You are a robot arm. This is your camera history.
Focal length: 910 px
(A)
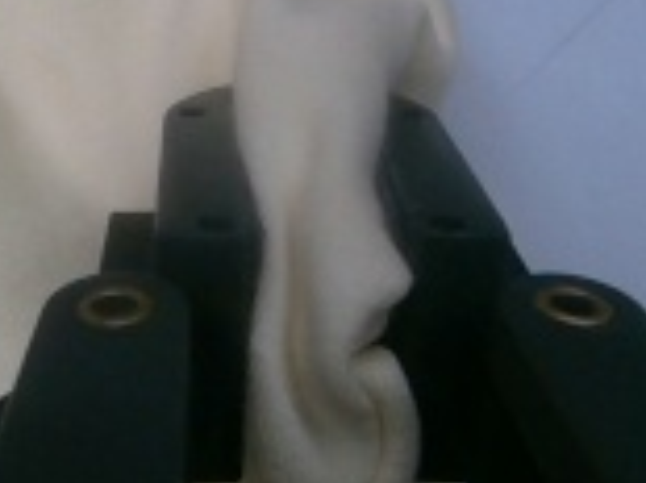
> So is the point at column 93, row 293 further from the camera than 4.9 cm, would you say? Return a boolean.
true
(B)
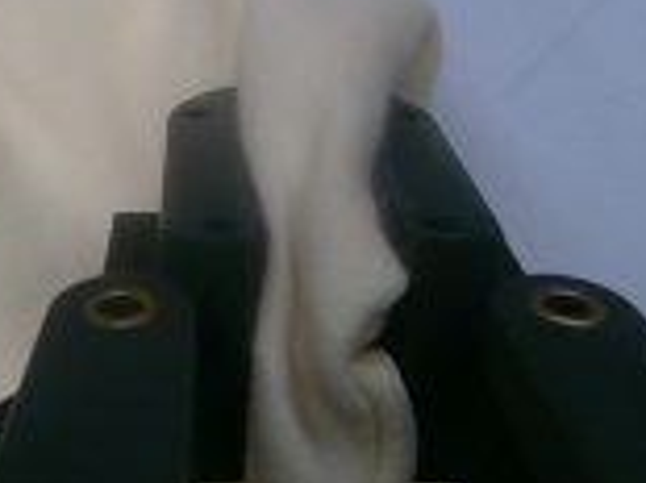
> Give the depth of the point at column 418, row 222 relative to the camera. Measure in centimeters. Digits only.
8.2
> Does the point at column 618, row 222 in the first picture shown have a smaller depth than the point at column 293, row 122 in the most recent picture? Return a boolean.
false
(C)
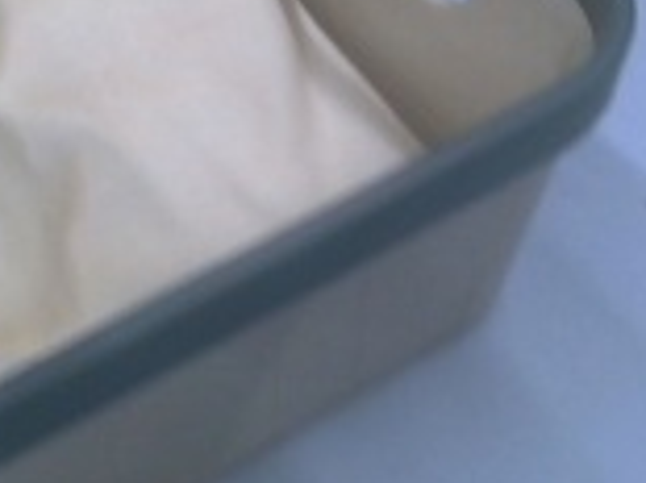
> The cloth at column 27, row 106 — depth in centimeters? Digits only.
25.5
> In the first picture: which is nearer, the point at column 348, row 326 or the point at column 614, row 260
point at column 348, row 326
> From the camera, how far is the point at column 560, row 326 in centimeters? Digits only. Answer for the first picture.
7.4
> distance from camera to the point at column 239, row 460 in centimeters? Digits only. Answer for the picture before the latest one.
8.4
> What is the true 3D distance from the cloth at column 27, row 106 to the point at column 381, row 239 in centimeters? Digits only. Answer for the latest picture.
14.7
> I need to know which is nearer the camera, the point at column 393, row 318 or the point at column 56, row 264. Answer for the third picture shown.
point at column 393, row 318
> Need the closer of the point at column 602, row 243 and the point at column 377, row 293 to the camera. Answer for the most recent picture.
point at column 377, row 293
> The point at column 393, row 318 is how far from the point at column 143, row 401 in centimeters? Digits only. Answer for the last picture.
6.2
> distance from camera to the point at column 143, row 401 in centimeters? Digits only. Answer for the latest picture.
15.6
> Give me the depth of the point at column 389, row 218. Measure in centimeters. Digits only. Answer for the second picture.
8.7
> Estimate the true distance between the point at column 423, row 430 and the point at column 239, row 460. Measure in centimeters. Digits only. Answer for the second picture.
1.7
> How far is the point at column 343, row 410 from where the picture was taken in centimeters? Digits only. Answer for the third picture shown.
21.9
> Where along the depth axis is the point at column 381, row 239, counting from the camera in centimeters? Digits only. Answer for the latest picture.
15.0
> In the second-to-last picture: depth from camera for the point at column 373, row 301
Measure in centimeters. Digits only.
8.1
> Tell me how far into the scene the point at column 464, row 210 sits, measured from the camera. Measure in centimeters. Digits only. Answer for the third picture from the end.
8.2
